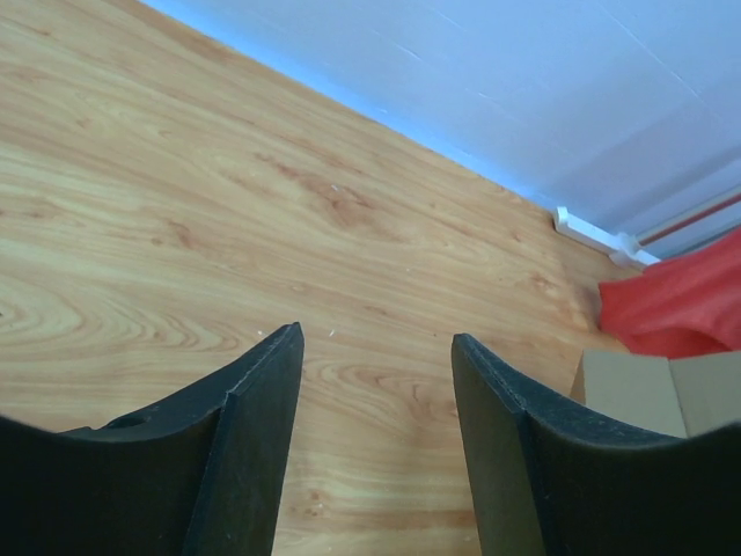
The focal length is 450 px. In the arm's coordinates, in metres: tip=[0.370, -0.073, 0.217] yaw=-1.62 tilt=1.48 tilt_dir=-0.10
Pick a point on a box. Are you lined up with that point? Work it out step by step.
Box: pixel (683, 399)
Where the gripper would land, going straight down: (204, 455)
Error right in the image ≈ 0.289 m
Error up in the image ≈ 0.050 m
Image right, in the arm's axes = (cos(yaw), sin(yaw)) = (cos(-1.62), sin(-1.62)) = (-0.049, -0.999)
Image up, in the arm's axes = (-sin(yaw), cos(yaw)) = (0.999, -0.049)
Move = error right × image right + error up × image up = 0.289 × (-0.049, -0.999) + 0.050 × (0.999, -0.049) = (0.036, -0.291) m
Target = tip + move = (0.370, -0.073) + (0.036, -0.291) = (0.406, -0.364) m
Distance to move = √(0.036² + (-0.291)²) = 0.293 m
Lined up (within 0.02 m)? 0.293 ≥ 0.02, so no
